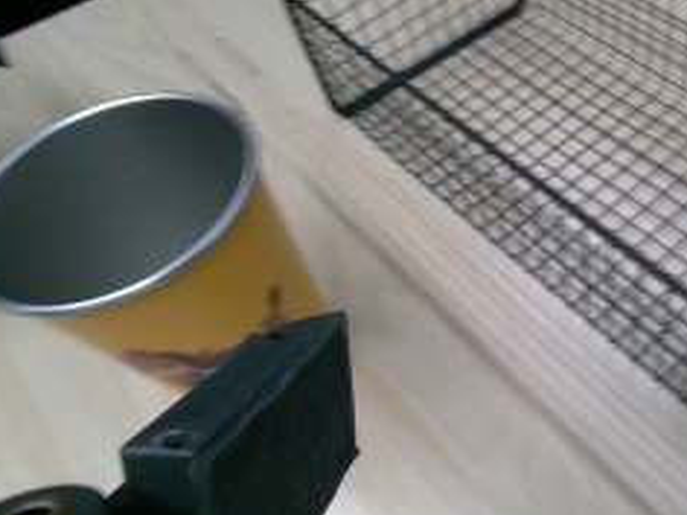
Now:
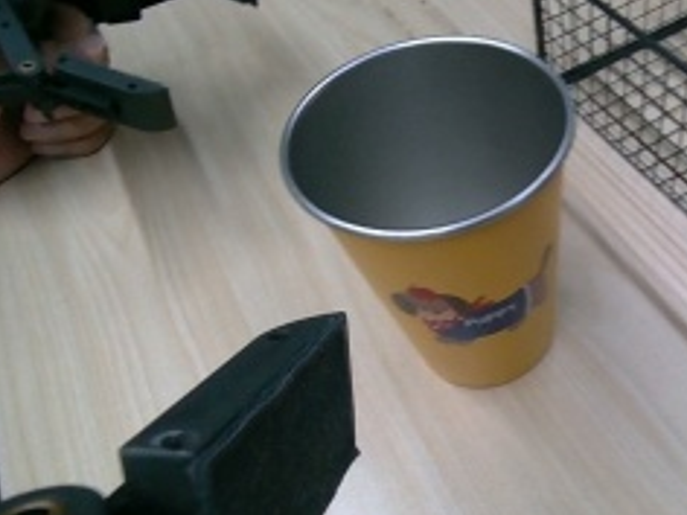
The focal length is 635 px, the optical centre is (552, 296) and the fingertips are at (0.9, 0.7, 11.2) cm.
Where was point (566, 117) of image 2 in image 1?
[247, 162]
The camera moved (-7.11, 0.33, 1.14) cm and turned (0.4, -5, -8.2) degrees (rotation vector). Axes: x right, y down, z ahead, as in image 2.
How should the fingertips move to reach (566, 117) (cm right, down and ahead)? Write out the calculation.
In image 1: (247, 162)
Lens distortion: small
With the camera's turn undone = (247, 162) rotated by (-0.4, 5, 8.2) degrees = (334, 135)
Parallax in x = 334 − 566 = -232 px
Pixels from centre = 334 − 552 = -218 px
Depth = (focal length × move right − pixels from centre × move ahead) / parallax = (635 × (-7.11) − (-218) × 1.14) / (-232) = (-4514.85 − (-248.52)) / (-232) = -4266.33 / (-232) = 18.4 cm
Right of the camera = (x − centre x) × depth / focal length = (566 − 552) × 18.4 / 635 = 0.4 cm
Down from the camera = (y − centre y) × depth / focal length = (117 − 296) × 18.4 / 635 = -5.2 cm
From the fingertips = (right, down, depth) − fingertips = (0.4, -5.2, 18.4) − (0.9, 0.7, 11.2) = (-0.5, -5.9, 7.2) cm
Between the fingers? no
